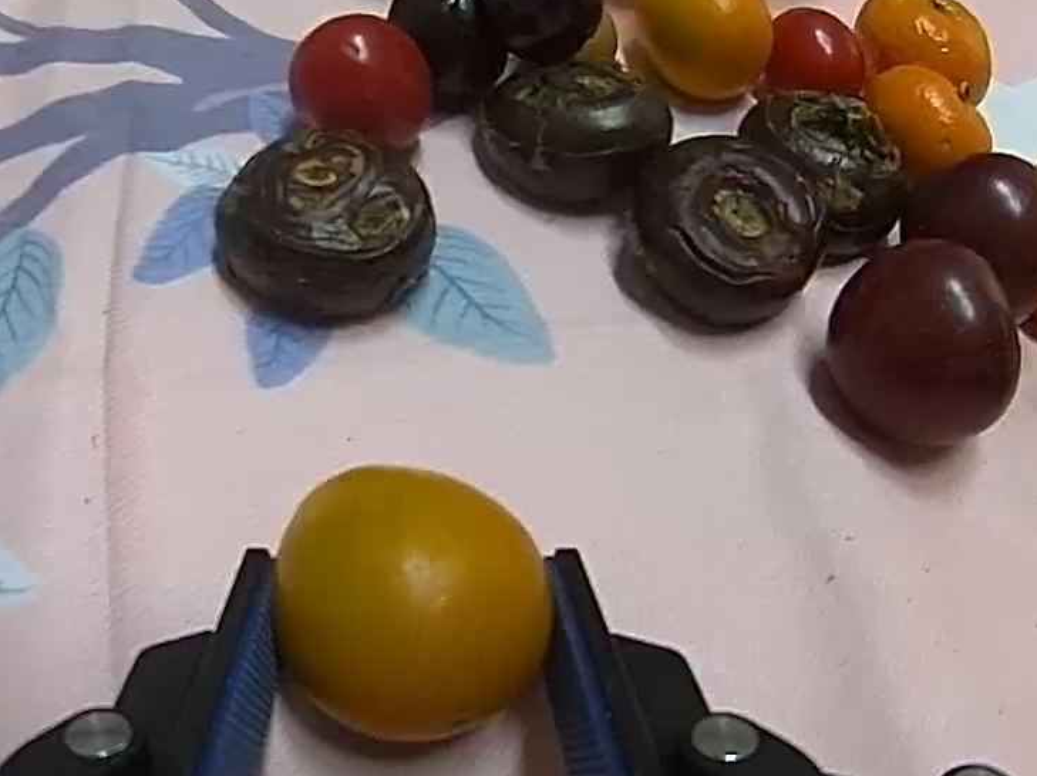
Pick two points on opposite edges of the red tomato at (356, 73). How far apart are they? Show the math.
Physical size ≈ 3.1 cm
Endpoints: (292, 56), (432, 94)
Size in the image = √((432 - 292)² + (94 - 56)²) = 145 px
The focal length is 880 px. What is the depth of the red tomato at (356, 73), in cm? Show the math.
Depth = focal length · physical size / size in the image = 880 · 3.1 / 145 = 18.8 cm
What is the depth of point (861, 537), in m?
0.136
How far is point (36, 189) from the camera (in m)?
0.183
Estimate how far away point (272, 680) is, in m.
0.111
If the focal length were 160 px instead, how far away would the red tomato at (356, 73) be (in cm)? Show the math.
Depth = focal length · physical size / size in the image = 160 · 3.1 / 145 = 3.4 cm
